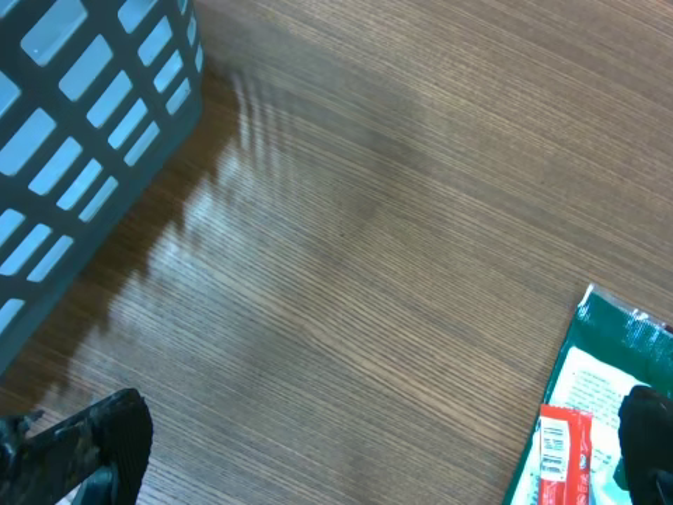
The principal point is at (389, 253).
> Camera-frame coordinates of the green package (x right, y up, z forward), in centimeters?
(15.3, -6.3, 29.3)
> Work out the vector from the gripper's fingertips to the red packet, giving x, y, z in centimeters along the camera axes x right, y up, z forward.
(10.9, -7.0, 18.1)
